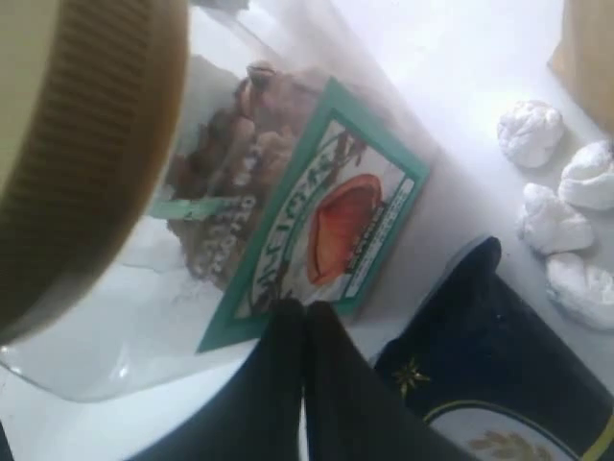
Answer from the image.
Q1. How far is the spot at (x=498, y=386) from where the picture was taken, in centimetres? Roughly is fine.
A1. Roughly 14 centimetres.

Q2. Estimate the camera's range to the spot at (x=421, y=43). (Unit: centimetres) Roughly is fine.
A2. Roughly 20 centimetres.

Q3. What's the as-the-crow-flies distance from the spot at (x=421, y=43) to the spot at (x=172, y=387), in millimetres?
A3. It comes to 195 millimetres.

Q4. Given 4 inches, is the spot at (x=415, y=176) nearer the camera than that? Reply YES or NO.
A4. NO.

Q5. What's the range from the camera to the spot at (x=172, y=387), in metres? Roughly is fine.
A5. It's about 0.23 metres away.

